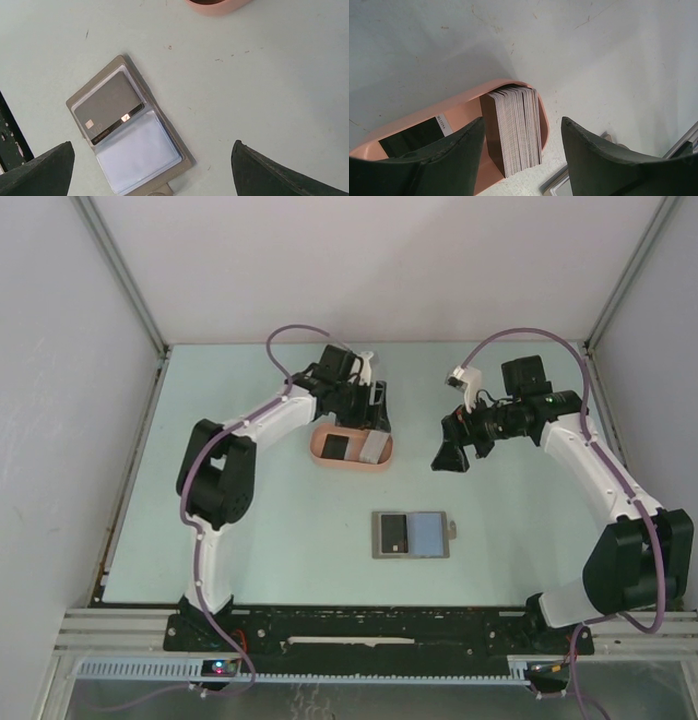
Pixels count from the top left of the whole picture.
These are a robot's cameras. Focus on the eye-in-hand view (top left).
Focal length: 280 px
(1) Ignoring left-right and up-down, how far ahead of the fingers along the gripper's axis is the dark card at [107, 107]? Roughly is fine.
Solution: 14 cm
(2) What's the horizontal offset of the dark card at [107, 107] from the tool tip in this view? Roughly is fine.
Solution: left: 6 cm
